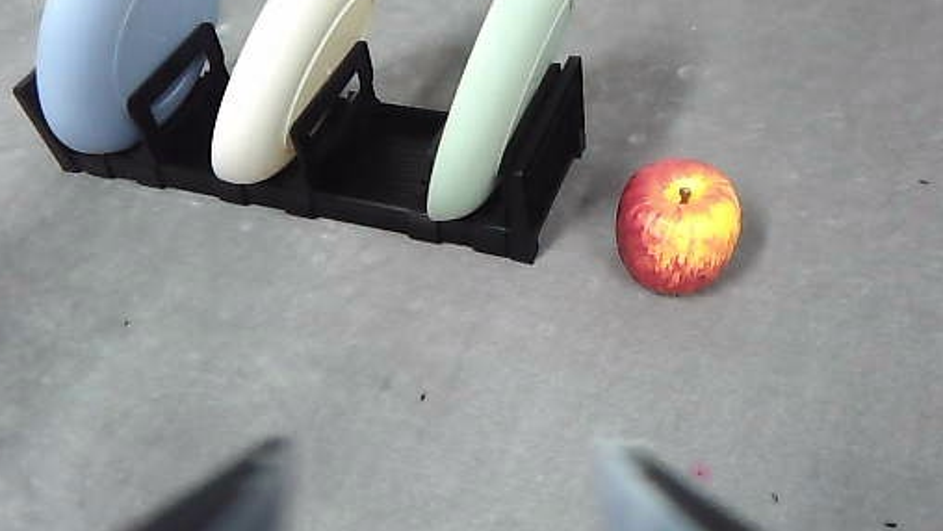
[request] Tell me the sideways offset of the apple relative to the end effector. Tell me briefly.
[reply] Probably 4.7in to the right.
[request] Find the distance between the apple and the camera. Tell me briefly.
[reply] 18.1in, roughly.
